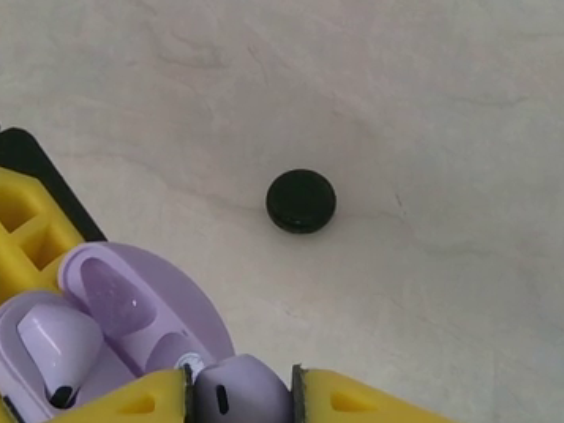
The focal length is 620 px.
i need the depth for the marble table at (496, 155)
Answer in inches.
18.6 in

distance camera the small black round disc at (300, 204)
Answer in inches.
17.2 in

From pixel (18, 95), how far is the small black round disc at (300, 204)? Answer in inches.
10.8 in

Depth to pixel (416, 161), please. Answer in inches.
18.6 in

Range to pixel (351, 183)? Answer in inches.
18.3 in

Compute the depth of pixel (18, 95) in camera coordinates. Answer in inches.
20.6 in

Please estimate how far pixel (351, 183) lies from the marble table at (496, 155). Answer in inches.
4.3 in

